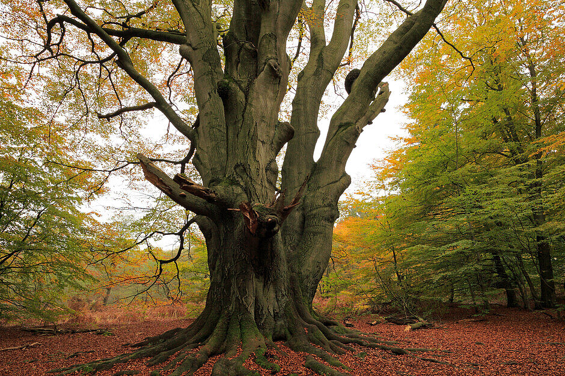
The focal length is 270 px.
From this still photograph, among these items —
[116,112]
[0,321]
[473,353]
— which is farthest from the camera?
[0,321]

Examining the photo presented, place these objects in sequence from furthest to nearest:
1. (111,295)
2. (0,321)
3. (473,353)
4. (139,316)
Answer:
(111,295) > (139,316) > (0,321) > (473,353)

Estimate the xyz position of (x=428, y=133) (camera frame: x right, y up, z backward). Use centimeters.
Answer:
(396, 147, -750)

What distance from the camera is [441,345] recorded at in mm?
4024

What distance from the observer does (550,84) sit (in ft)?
24.0

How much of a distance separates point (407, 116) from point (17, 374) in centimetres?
1125

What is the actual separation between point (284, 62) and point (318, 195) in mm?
2273

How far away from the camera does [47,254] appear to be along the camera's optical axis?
244 inches

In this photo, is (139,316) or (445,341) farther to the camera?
(139,316)

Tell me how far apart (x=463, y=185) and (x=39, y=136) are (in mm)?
10100

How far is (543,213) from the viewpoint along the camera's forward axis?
635cm

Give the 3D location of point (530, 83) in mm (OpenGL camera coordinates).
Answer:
(7472, 3118, -8426)

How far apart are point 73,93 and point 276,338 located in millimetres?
8028

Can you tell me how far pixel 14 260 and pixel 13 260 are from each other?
2.1 inches

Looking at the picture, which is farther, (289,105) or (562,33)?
(289,105)

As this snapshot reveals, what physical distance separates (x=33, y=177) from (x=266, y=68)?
564cm

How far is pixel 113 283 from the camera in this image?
528 centimetres

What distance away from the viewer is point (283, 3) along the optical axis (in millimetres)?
4405

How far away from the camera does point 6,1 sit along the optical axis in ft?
19.4

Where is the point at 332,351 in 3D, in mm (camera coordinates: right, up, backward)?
(610, -2014, -3276)

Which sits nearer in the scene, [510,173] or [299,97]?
[299,97]

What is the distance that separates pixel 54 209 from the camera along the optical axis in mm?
6052

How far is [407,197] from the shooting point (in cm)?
758
